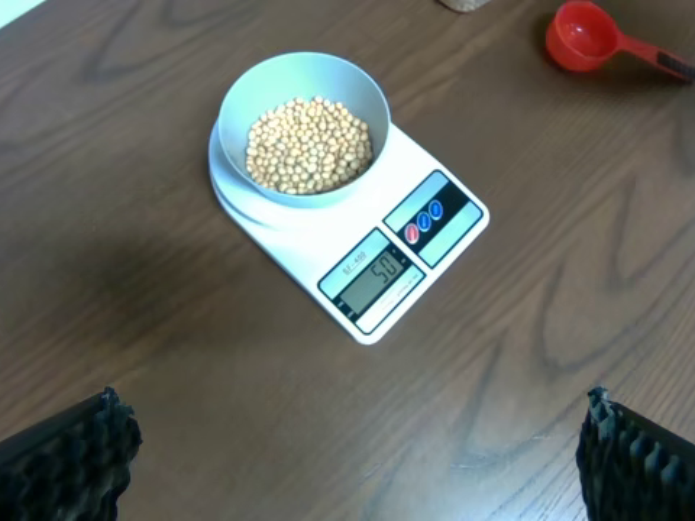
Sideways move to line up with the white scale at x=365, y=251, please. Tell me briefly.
Just about 3 mm right.

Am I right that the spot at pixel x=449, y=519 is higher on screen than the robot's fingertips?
Nope.

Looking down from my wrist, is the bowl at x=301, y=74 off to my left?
Yep.

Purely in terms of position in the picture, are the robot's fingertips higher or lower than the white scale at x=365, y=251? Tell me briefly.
The robot's fingertips are lower in the picture.

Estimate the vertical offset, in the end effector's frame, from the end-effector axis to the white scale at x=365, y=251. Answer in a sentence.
Move 82 mm down.

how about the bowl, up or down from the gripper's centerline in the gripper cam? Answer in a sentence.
Shift up, then it points at the bowl.

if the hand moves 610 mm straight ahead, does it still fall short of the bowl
Nope.

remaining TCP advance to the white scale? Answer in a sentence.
It's 260 mm.

